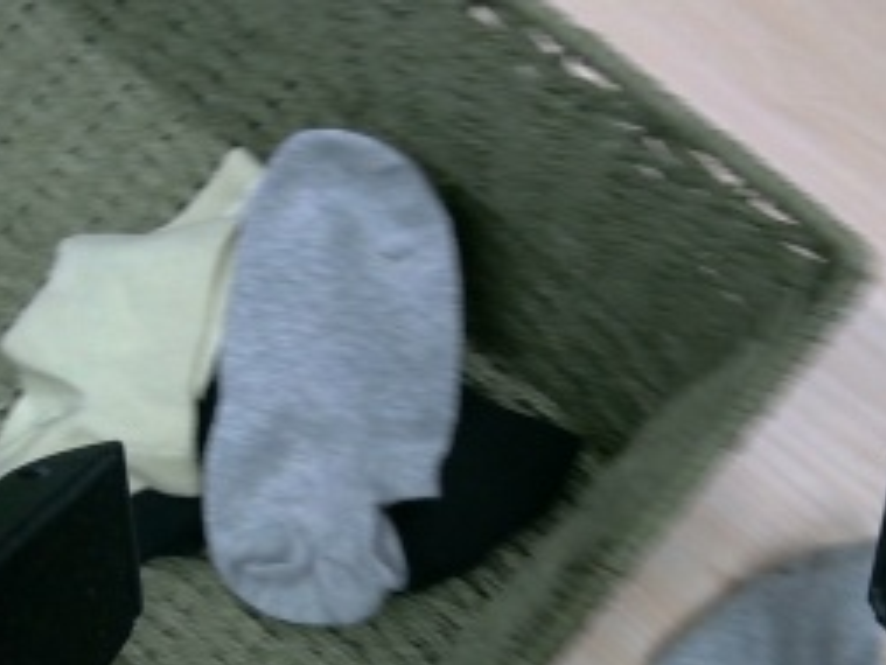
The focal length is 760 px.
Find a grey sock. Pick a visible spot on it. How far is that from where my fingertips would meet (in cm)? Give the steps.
Where the fingertips would meet: pixel (496, 464), depth ≈ 11.2 cm
Grey sock: pixel (330, 432), depth ≈ 23.8 cm
Ahead = object depth - fingertip depth = 23.8 - 11.2 = 12.6 cm
Right of the fingertips ≈ -4.2 cm
Down from the fingertips ≈ -0.3 cm
Total distance = √(ahead² + right² + down²) = √(12.6² + (-4.2)² + (-0.3)²) = 13.3 cm
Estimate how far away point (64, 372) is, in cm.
25.1
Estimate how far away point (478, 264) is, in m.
0.280
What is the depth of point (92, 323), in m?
0.252
